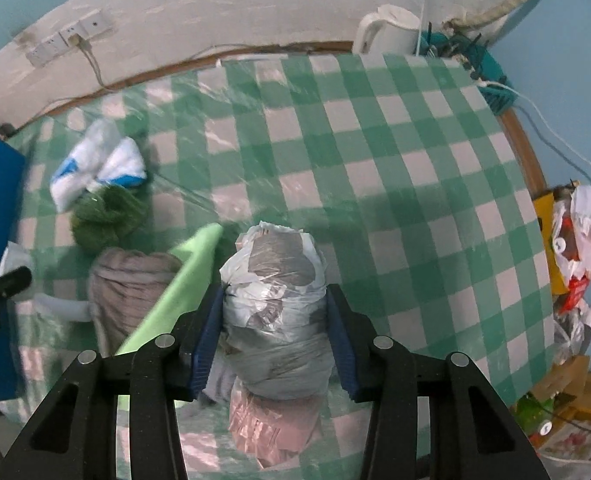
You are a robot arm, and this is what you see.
Comparing the spot at column 124, row 159 with the spot at column 220, row 23, the object at greater depth is the spot at column 220, row 23.
Looking through the camera, the spot at column 384, row 115 is about 24.3 cm away.
The spot at column 346, row 186 is at a depth of 22.9 cm.
The camera is separated from the spot at column 469, row 209 by 22.1 cm.
The camera is separated from the spot at column 305, row 220 by 22.1 cm.
